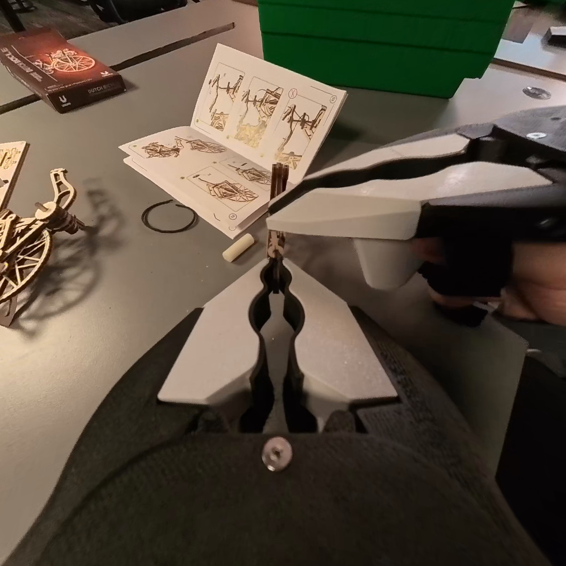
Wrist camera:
straight-line distance pixel (562, 534) to the tabletop located at (79, 357) - 336 millimeters
d(pixel (522, 247), pixel (364, 321)) - 73 millimeters
camera-to-tabletop located at (79, 357) distance - 156 millimeters
